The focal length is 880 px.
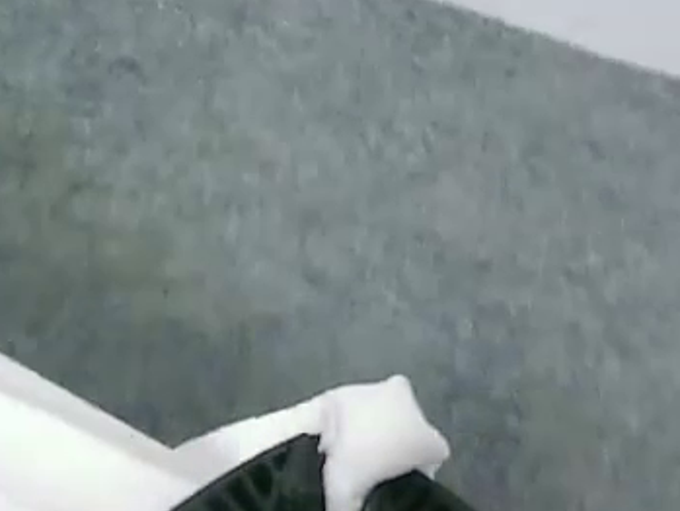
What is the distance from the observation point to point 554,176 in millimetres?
411

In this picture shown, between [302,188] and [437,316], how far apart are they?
0.08 meters

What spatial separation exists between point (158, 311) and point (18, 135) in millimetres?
90

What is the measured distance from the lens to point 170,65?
1.267 ft

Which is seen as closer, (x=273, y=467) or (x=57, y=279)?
(x=273, y=467)

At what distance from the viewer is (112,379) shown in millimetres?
307

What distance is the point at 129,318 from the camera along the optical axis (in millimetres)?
320

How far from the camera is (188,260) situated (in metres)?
0.34

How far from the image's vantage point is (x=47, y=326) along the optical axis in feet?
1.02

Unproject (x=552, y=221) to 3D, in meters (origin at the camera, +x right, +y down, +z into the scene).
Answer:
(0.097, -0.016, 0.397)

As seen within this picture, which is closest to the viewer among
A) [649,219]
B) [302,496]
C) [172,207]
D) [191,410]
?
[302,496]

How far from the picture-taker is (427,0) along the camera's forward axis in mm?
450

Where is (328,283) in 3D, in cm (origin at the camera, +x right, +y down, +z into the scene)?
(-0.5, 1.1, 34.9)

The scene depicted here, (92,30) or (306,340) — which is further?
(92,30)

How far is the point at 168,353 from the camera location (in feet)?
1.04

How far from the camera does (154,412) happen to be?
30.4 centimetres

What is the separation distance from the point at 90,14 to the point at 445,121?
0.527ft

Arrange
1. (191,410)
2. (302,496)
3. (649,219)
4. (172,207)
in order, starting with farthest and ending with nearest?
(649,219)
(172,207)
(191,410)
(302,496)

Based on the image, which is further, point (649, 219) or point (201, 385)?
point (649, 219)

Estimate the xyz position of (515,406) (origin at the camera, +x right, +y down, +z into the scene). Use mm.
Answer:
(69, 60, 341)

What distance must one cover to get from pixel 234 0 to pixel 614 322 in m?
0.23

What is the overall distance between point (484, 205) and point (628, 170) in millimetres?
87

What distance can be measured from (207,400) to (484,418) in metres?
0.11
